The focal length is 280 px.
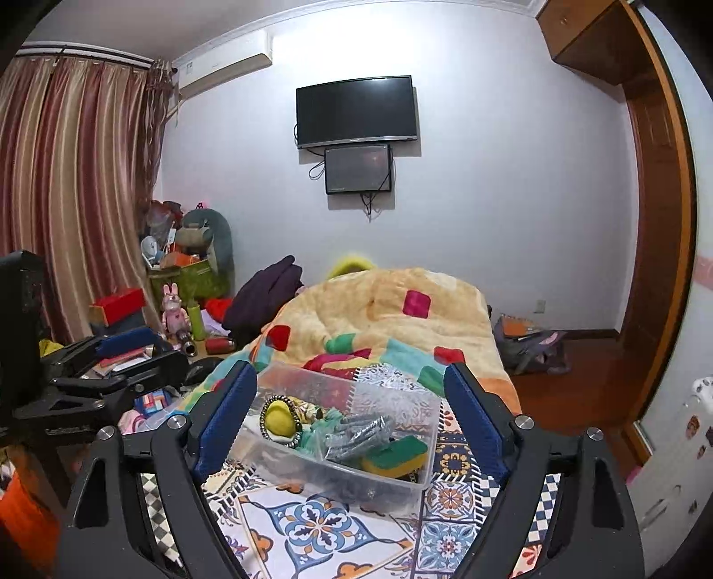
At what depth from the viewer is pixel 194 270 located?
159.3 centimetres

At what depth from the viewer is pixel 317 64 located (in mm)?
1354

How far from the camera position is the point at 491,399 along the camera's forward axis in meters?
0.08

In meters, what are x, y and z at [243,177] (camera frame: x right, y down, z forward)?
(-0.738, -0.833, 1.720)

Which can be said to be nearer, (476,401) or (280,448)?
(476,401)

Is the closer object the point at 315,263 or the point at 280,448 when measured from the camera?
the point at 280,448

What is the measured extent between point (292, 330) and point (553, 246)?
66.30 inches

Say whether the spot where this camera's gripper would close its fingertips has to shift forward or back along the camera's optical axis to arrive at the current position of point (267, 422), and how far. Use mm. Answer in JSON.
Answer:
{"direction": "forward", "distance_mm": 160}

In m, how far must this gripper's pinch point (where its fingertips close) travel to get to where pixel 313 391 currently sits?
0.31

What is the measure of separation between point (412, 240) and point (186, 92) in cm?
218.8

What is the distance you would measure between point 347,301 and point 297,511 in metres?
0.73

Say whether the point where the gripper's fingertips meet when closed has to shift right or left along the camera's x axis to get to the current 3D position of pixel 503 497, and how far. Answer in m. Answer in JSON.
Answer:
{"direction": "right", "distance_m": 0.036}

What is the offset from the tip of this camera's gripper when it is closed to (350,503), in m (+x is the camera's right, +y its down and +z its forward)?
(0.000, 0.196, 0.114)

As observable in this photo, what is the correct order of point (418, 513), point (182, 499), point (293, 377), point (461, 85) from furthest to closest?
point (461, 85)
point (293, 377)
point (418, 513)
point (182, 499)

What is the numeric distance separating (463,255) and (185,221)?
2.00m

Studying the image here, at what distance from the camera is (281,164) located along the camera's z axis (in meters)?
1.64

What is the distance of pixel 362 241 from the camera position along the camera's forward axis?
1.71 meters

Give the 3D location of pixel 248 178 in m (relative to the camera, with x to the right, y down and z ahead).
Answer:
(-0.697, -0.819, 1.715)

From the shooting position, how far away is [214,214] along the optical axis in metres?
1.76

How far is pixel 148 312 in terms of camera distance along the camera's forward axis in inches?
60.64

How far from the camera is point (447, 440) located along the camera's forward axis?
344 mm

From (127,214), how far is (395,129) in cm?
189.4

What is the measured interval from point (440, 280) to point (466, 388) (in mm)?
894

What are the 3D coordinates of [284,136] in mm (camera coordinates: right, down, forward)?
(-427, -1052, 1572)

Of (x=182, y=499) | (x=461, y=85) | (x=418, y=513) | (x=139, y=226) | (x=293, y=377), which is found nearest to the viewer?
(x=182, y=499)

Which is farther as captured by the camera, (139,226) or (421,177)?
(139,226)

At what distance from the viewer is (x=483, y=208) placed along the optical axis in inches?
57.95
